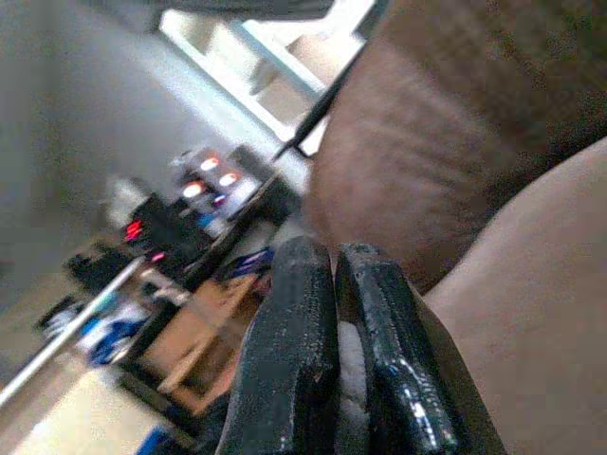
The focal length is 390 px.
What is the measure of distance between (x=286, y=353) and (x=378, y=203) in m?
0.53

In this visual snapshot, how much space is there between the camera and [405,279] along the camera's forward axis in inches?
2.83

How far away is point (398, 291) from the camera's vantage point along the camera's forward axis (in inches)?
2.68

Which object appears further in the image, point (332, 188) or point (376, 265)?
point (332, 188)

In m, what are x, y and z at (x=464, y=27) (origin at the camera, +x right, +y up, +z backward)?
(0.220, 0.266, -0.518)

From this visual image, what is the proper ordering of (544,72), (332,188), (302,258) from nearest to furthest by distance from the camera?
(302,258) → (544,72) → (332,188)

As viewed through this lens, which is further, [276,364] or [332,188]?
[332,188]

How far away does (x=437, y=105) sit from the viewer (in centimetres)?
56.0

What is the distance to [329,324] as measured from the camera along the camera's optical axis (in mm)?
62

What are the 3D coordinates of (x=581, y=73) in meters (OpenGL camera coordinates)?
(0.327, 0.176, -0.446)

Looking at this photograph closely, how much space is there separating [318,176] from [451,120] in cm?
22.1

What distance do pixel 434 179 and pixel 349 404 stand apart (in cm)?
54.3

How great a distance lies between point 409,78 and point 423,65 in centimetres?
2.6

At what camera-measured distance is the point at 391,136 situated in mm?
586

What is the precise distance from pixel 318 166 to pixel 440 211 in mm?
212

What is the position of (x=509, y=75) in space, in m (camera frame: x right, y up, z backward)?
(0.269, 0.192, -0.493)

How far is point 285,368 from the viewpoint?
55 millimetres

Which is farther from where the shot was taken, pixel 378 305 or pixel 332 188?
pixel 332 188

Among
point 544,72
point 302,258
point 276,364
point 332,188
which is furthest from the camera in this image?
point 332,188

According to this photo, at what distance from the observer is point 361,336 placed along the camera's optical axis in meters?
0.07

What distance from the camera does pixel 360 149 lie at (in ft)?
1.97

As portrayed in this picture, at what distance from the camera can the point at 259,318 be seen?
6.6 cm

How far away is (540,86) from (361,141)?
0.803 feet
